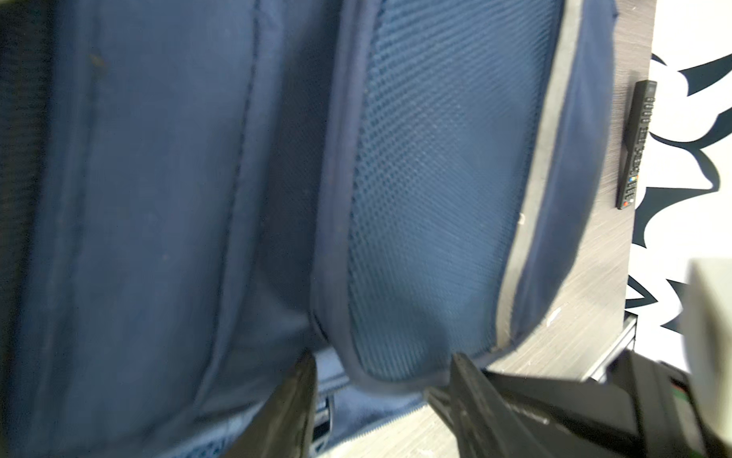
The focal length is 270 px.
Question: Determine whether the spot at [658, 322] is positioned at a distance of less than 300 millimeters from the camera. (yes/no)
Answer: no

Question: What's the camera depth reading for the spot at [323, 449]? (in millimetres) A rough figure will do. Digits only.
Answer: 133

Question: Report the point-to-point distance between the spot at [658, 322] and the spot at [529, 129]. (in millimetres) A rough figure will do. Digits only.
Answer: 704

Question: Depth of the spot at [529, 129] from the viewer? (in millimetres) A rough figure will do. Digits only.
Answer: 108

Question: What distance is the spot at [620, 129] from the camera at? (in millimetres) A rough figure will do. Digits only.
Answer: 384

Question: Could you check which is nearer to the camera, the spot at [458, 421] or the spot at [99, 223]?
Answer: spot at [99, 223]

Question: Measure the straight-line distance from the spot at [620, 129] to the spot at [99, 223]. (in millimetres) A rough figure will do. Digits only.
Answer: 569

